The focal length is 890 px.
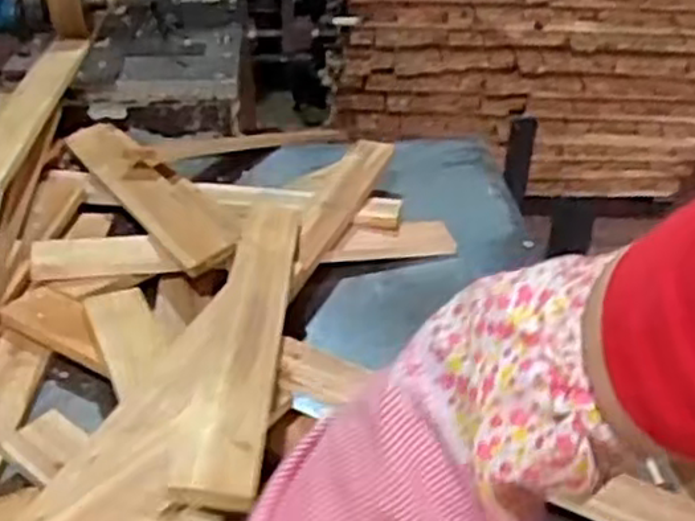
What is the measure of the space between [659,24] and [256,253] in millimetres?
1348

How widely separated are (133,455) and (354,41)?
1565 mm

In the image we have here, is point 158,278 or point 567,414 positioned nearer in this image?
point 567,414

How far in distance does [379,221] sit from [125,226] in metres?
0.319

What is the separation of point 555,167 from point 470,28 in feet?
1.343

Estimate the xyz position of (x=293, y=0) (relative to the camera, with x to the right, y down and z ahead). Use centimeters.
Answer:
(-11.5, -55.0, 187.7)

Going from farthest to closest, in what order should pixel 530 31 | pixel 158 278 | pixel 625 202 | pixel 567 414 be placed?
pixel 625 202 > pixel 530 31 > pixel 158 278 > pixel 567 414

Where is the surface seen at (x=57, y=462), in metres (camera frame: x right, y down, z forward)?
(-0.239, 0.167, 0.734)

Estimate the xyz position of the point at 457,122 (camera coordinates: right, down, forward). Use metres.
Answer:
(0.263, -0.331, 2.120)

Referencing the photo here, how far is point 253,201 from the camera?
1100mm

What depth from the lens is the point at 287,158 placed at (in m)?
1.296

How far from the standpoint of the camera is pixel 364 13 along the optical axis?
2002 mm

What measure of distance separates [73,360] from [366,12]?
1.341 metres

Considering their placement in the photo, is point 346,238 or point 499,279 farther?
point 346,238

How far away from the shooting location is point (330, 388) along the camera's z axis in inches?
29.93

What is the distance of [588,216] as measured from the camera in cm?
222.8

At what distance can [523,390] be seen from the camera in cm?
34.1

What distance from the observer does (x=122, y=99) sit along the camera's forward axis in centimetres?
130.3

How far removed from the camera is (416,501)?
15.92 inches

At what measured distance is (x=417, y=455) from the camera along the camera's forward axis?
1.315 feet

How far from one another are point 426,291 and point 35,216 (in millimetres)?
477

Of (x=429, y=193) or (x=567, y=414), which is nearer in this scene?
(x=567, y=414)

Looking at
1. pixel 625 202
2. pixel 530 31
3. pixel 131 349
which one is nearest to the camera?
pixel 131 349
